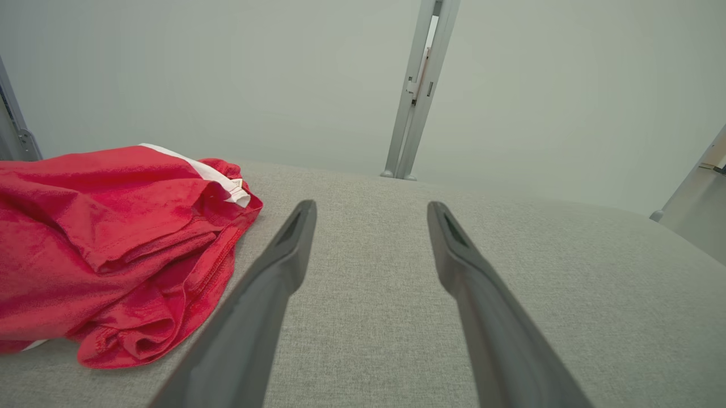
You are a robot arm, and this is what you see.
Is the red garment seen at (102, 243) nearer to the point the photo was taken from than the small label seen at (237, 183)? Yes.
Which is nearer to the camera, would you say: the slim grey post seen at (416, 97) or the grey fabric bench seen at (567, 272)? grey fabric bench
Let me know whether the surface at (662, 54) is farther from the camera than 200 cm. No.
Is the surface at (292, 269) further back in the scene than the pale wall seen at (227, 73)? No.
